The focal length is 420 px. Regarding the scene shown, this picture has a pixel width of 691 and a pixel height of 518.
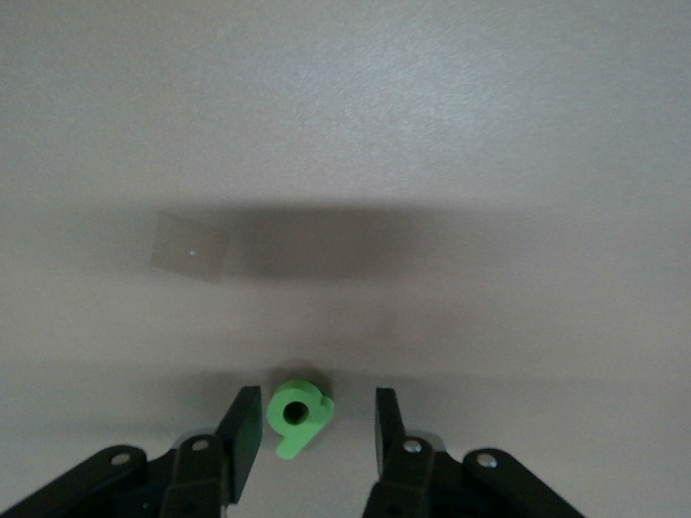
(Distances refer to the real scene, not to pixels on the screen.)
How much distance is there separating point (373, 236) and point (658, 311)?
118 millimetres

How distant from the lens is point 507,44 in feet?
0.48

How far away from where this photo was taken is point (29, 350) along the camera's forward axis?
0.592ft

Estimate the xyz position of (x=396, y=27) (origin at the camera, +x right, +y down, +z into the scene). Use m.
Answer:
(0.017, -0.083, 0.148)

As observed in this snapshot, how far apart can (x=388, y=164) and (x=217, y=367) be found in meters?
0.11

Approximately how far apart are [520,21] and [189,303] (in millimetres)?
165

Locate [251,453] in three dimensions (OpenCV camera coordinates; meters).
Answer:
(-0.033, 0.066, 0.143)

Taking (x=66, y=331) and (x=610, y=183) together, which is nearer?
(x=610, y=183)

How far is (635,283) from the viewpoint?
0.16 meters

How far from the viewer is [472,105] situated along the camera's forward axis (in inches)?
5.99

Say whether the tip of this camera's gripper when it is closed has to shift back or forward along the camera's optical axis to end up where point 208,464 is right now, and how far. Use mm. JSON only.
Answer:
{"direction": "back", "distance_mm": 58}

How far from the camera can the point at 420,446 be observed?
0.11 metres

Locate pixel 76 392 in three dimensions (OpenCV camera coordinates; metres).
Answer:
(-0.121, 0.059, 0.184)

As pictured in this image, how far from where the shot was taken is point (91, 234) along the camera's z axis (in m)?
0.17

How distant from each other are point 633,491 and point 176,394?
8.11 inches

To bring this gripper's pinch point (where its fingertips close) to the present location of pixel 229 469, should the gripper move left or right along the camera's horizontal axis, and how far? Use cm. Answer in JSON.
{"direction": "left", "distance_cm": 2.3}

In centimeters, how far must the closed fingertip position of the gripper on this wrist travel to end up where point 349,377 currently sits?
2.0

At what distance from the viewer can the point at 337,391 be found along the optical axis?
0.18m

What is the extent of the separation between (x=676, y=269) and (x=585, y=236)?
0.127ft

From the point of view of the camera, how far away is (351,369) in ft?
0.58

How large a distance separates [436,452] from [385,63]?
13.0 centimetres

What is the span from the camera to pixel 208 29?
0.15 m

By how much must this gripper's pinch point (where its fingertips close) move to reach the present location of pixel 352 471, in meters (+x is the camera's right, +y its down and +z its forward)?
(0.013, 0.035, 0.023)

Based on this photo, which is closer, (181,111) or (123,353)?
(181,111)

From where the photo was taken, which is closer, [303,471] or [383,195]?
[383,195]
